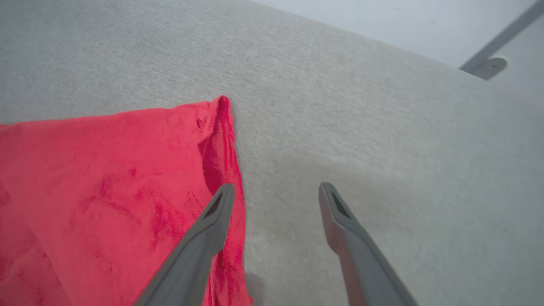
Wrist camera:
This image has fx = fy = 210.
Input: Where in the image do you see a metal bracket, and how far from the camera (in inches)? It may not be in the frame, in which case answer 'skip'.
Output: x=489, y=68, 15.3 inches
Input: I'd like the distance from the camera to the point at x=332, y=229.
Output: 3.5 inches
